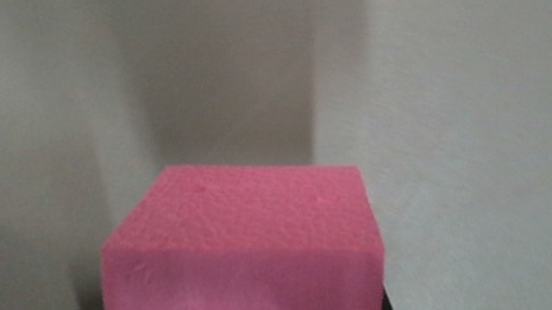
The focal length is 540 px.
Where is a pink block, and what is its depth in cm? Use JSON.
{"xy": [243, 274], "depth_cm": 11.0}
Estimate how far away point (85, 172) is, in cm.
22.8
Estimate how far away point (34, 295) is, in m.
0.245
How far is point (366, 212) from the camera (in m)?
0.130
